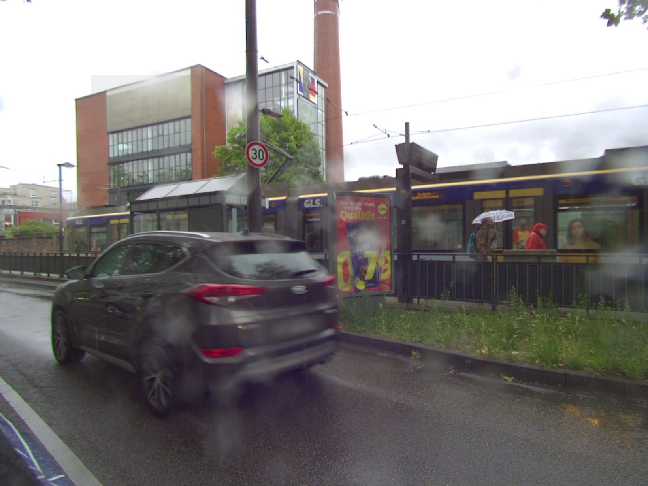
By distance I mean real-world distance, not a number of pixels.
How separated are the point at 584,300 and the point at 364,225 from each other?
3797 mm

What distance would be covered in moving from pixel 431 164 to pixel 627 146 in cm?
412

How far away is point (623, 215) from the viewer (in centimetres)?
813

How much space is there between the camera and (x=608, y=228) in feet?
26.9

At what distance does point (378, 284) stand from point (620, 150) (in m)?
6.05

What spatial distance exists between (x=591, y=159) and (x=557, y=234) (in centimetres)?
173

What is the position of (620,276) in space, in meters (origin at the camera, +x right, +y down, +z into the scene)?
(4.62, 0.51, 6.08)

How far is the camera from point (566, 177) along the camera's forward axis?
28.4 feet

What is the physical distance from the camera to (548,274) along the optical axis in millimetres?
6579

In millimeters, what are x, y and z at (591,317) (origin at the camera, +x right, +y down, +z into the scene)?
(4041, 1096, 5908)

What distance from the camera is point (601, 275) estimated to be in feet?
20.3

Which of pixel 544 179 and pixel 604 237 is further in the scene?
pixel 544 179

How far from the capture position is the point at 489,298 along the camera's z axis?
709 cm

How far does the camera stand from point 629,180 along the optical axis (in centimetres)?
801

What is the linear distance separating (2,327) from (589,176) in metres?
12.3

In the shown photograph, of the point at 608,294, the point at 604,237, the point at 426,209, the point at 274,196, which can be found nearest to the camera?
the point at 608,294

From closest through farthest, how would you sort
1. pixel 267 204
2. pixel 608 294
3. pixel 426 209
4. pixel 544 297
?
pixel 608 294
pixel 544 297
pixel 426 209
pixel 267 204

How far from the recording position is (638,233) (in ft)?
26.1

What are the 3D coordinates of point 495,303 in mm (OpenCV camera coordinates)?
(3056, 1059, 7068)

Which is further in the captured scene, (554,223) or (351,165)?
(554,223)

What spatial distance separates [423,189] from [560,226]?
10.7 feet

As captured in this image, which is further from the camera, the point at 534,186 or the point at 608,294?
the point at 534,186

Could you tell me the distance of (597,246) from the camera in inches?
326
